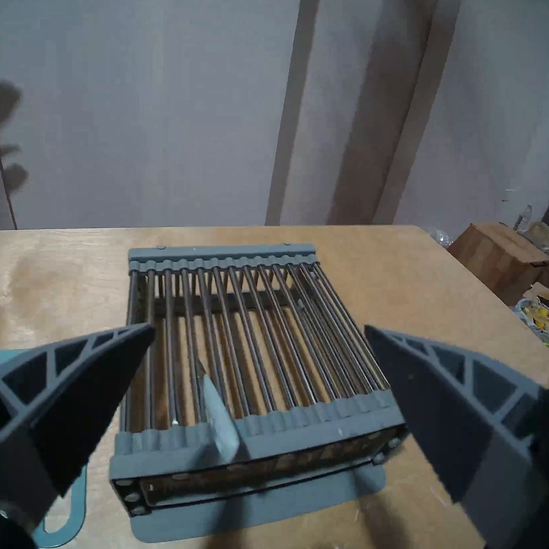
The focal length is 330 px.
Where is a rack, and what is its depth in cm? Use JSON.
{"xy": [253, 347], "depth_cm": 26.3}
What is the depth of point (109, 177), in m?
1.57
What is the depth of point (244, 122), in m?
1.42
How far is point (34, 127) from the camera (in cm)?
136.1
